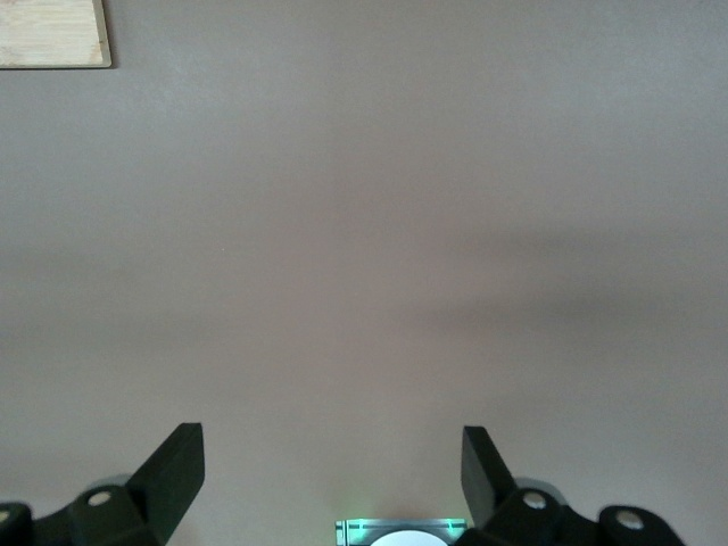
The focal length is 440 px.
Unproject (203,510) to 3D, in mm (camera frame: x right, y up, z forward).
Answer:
(-246, -354, 656)

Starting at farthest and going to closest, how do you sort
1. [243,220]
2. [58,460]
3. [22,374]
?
[58,460] > [22,374] > [243,220]

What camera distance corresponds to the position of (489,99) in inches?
18.93

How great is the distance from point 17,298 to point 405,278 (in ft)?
1.62

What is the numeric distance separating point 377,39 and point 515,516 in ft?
1.56

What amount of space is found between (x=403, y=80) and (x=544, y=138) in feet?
0.56

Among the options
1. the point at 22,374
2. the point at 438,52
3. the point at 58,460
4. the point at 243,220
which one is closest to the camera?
the point at 438,52

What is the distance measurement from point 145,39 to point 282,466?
1.858ft

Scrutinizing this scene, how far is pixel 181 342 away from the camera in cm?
57.4

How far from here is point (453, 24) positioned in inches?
18.07

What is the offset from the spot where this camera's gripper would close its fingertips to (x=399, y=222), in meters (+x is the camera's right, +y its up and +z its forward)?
(0.050, 0.122, 0.359)

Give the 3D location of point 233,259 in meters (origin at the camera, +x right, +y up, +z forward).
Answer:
(-0.163, 0.018, 0.539)

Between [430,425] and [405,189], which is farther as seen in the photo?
[430,425]

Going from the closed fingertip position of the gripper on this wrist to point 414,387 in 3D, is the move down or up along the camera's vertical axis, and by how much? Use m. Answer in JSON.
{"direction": "down", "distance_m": 0.091}

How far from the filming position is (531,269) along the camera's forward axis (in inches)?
21.20

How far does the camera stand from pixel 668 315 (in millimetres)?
555

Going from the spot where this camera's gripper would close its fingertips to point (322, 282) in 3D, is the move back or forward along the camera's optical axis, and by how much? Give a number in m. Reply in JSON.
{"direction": "forward", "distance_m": 0.383}

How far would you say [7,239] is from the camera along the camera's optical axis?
0.53 m

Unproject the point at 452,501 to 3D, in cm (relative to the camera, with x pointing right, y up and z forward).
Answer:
(12.6, -33.5, 64.7)

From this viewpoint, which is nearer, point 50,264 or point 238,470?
point 50,264

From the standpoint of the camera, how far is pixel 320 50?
1.536 ft

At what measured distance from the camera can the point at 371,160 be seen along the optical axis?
502 millimetres

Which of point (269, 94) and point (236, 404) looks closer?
point (269, 94)

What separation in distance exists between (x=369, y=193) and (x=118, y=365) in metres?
0.40

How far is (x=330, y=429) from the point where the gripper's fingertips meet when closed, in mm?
476

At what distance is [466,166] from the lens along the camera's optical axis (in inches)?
19.81

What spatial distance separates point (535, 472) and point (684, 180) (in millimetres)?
433
